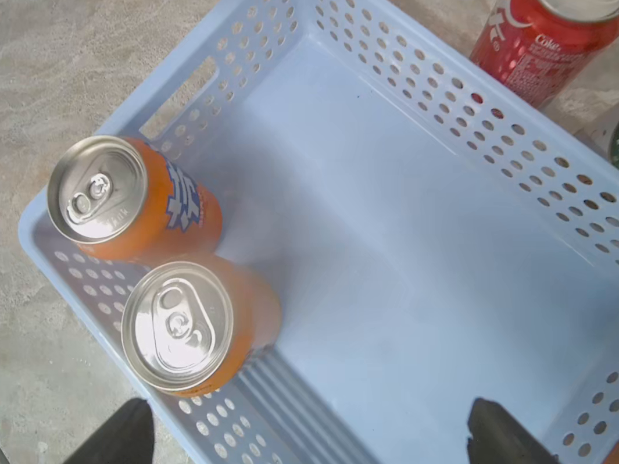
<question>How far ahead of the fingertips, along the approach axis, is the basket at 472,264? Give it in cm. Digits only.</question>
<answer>17.0</answer>
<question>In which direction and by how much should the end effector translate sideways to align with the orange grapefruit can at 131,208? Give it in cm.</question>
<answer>left 9.3</answer>
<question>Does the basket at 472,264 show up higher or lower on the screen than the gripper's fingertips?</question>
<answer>higher</answer>
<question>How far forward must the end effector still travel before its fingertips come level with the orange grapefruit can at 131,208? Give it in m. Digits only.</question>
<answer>0.114</answer>
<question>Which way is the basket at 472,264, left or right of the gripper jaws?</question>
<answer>right</answer>
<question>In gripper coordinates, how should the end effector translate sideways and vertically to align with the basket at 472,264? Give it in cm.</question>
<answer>right 11.6, then down 8.0</answer>
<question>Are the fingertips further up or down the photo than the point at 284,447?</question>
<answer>up</answer>
